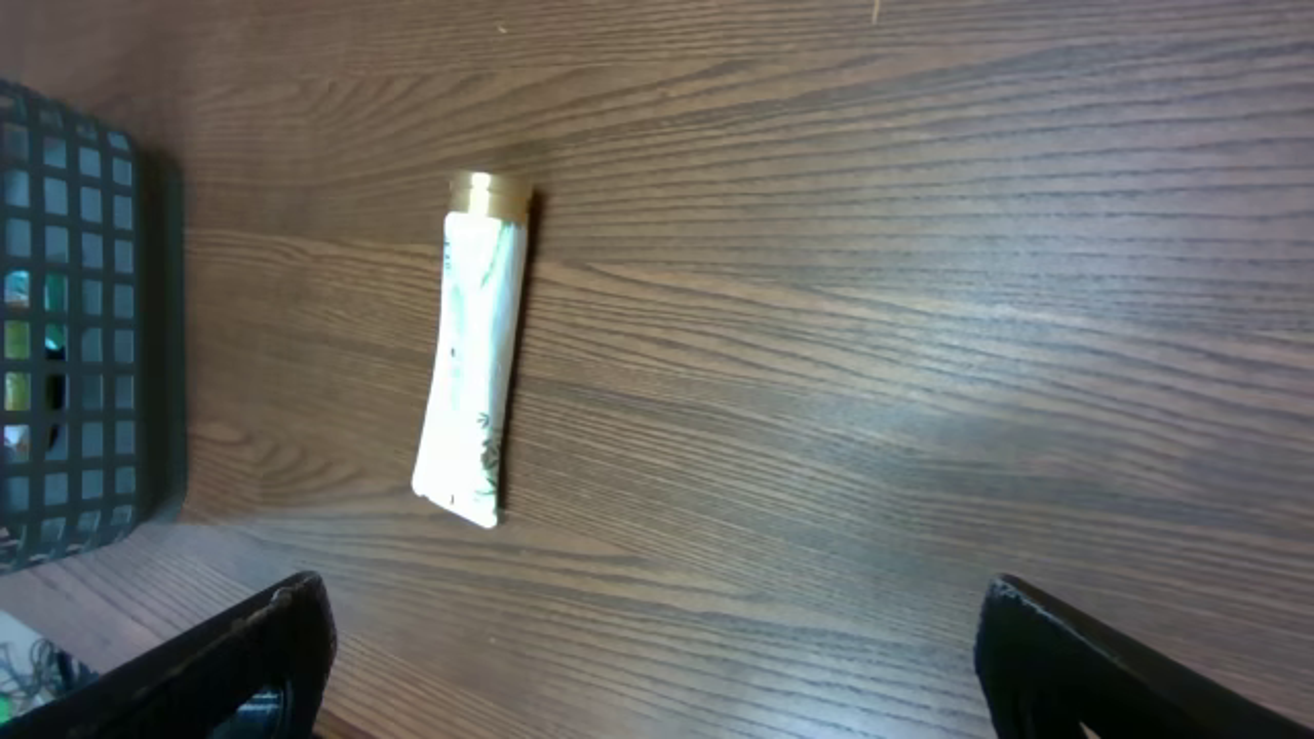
### Distance of the tube near (485, 226) from the lens in cm? Format: JSON
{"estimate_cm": 38.7}

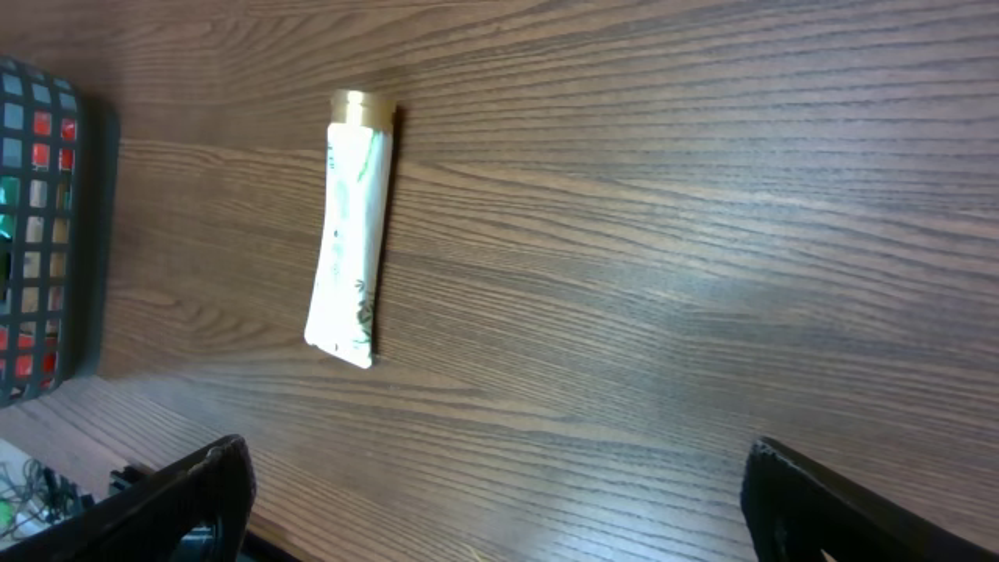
### Distance of the tube near (359, 133) from the lens in cm? Format: JSON
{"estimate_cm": 37.5}

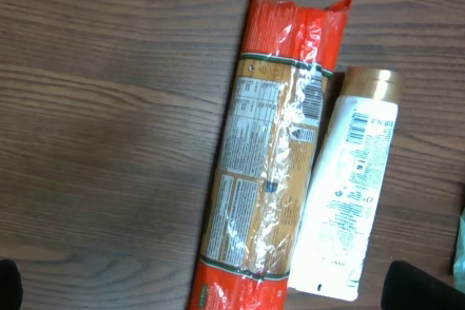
### Distance of the tube near (347, 175) from the lens in cm? Format: JSON
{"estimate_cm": 29.6}

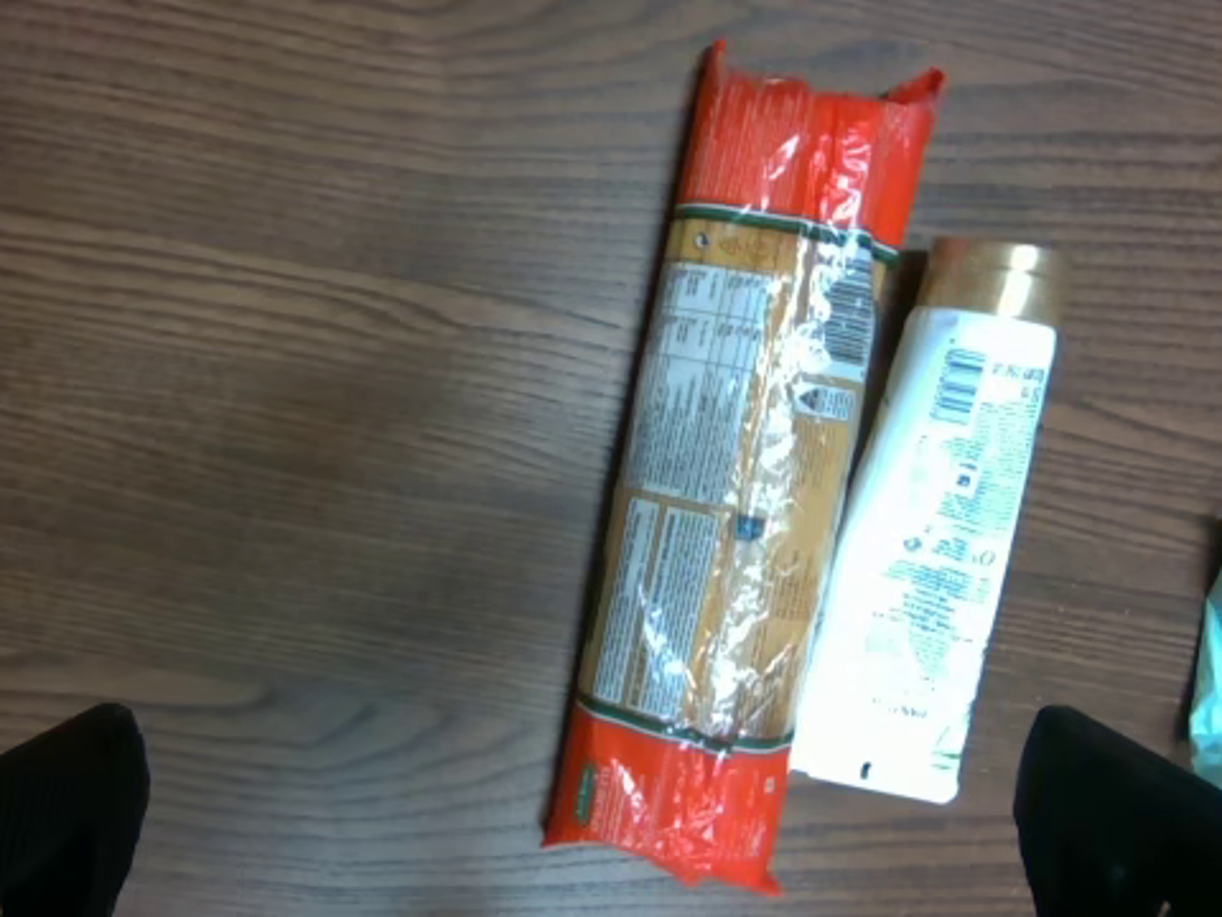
### Distance of the tube near (927, 533) from the lens in cm? Format: JSON
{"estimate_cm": 29.9}

